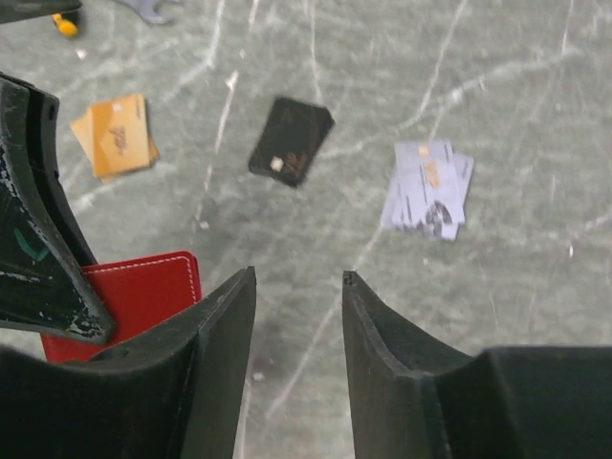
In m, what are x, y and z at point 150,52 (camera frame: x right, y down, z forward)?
(-0.172, -0.197, 0.460)

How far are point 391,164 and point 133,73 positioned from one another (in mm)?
296

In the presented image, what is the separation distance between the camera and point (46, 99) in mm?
195

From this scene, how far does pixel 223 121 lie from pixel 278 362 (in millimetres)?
243

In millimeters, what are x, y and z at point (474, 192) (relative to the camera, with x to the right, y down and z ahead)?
(158, -34, 385)

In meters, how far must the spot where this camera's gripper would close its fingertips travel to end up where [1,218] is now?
0.132

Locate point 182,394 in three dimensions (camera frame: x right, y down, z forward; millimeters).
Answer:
(-19, 26, 65)

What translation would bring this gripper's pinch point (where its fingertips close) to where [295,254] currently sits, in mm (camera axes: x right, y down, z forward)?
(-6, 5, 223)

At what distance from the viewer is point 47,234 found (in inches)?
7.16

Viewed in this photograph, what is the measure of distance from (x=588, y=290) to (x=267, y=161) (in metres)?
0.307

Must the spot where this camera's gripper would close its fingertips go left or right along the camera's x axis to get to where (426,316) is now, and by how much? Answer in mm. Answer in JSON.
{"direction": "right", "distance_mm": 105}

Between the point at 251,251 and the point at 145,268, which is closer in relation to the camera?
the point at 145,268

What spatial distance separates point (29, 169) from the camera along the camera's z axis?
0.179 metres

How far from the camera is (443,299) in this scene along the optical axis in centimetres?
35.2

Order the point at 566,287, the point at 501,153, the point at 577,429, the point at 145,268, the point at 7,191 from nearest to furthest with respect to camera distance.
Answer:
the point at 577,429 → the point at 7,191 → the point at 145,268 → the point at 566,287 → the point at 501,153

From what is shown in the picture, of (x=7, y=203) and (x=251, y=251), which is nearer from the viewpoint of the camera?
(x=7, y=203)

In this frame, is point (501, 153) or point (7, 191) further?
point (501, 153)

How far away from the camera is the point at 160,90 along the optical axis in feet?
1.449

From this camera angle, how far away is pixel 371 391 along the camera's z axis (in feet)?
0.206

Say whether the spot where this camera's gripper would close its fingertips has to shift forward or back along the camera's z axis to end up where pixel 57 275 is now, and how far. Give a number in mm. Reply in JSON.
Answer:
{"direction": "forward", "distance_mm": 40}

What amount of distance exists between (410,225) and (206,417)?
313 mm

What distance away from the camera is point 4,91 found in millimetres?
161

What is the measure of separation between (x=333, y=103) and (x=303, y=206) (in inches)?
4.64

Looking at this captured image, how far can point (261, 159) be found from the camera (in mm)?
400

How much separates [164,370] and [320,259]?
0.309 meters

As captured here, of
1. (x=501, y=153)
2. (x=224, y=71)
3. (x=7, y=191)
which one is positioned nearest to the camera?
(x=7, y=191)

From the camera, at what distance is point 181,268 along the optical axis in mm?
212
